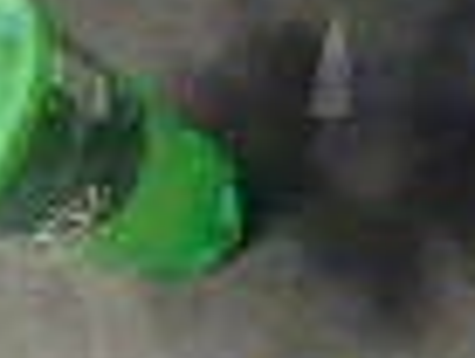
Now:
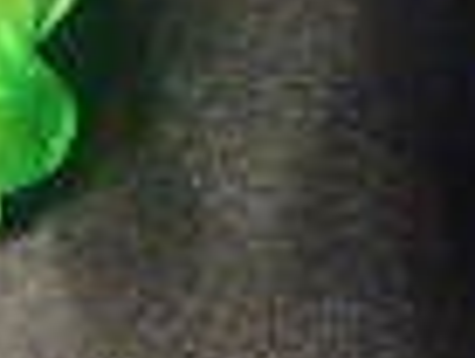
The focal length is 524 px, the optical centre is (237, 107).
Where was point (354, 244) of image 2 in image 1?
[333, 270]
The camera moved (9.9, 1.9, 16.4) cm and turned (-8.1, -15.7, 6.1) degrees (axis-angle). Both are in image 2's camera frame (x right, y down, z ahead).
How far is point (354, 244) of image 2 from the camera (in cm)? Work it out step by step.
In image 1: (333, 270)
Lens distortion: too large to triangulate
Depth by eye ≈ 5.5 cm
